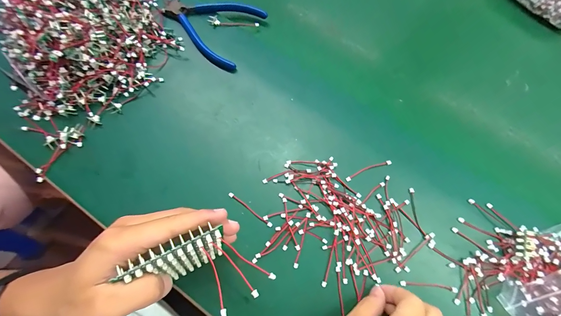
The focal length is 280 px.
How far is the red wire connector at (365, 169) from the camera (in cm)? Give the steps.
Edges: (345, 179), (390, 160)
Physical size ≈ 5.7 cm
Size in the image = √((390 - 345)² + (179 - 160)²) = 49 px
Depth = focal length × physical size / size in the image = 280 × 5.7 / 49 = 32.6 cm
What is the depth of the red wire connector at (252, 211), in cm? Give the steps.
Edges: (228, 193), (272, 226)
Physical size ≈ 6.0 cm
Size in the image = √((272 - 228)² + (226 - 193)²) = 55 px
Depth = focal length × physical size / size in the image = 280 × 6.0 / 55 = 30.5 cm
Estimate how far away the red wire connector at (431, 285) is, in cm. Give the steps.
Edges: (399, 282), (457, 290)
Physical size ≈ 6.0 cm
Size in the image = √((457 - 399)² + (290 - 282)²) = 59 px
Depth = focal length × physical size / size in the image = 280 × 6.0 / 59 = 28.5 cm
